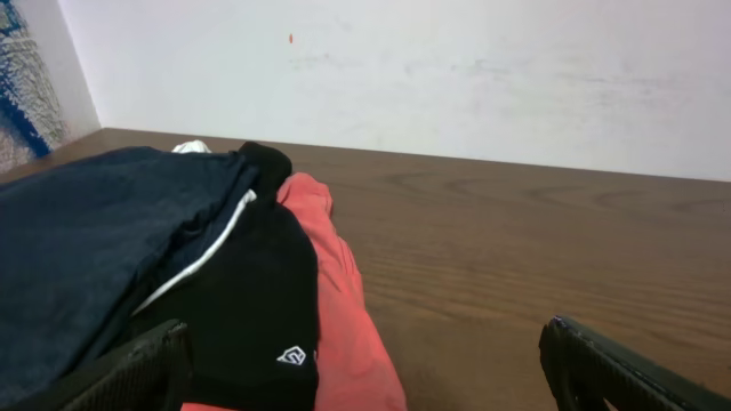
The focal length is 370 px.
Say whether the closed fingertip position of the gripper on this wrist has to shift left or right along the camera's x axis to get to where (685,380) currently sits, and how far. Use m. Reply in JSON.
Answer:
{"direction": "right", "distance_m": 0.054}

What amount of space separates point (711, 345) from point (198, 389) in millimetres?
396

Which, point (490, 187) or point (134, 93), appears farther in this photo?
point (134, 93)

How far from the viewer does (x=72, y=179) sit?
40.2cm

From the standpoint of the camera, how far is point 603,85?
529 mm

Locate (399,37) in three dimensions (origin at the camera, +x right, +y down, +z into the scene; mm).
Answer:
(43, -241, 527)

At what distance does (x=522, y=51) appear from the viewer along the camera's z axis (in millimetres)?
519

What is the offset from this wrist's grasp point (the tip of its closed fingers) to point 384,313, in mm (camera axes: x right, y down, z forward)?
(14, 58, 221)

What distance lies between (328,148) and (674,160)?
1.794 feet

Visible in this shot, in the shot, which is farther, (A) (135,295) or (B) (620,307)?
(B) (620,307)

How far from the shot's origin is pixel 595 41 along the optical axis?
0.503 meters

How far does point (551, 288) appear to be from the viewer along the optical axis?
0.352 m

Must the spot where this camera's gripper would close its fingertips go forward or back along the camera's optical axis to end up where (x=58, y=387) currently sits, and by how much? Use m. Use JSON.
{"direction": "back", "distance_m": 0.035}

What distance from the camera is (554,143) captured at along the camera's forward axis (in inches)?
22.88

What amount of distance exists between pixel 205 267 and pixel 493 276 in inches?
10.64

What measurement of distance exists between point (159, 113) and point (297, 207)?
37.4 centimetres

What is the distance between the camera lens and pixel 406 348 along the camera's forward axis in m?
0.287

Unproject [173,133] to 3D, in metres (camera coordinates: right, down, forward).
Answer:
(-0.341, -0.128, 0.643)

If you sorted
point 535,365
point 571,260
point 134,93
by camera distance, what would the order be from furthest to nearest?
point 134,93 > point 571,260 > point 535,365

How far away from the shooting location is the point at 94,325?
0.817ft

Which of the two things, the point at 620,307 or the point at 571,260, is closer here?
the point at 620,307

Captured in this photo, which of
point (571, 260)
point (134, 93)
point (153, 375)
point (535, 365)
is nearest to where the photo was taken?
point (153, 375)

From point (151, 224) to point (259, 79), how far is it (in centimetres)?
32.3

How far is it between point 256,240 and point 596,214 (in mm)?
420

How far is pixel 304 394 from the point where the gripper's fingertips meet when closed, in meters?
0.174

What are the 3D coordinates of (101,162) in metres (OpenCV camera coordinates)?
(-0.337, -0.055, 0.462)

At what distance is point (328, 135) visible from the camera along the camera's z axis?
2.018ft
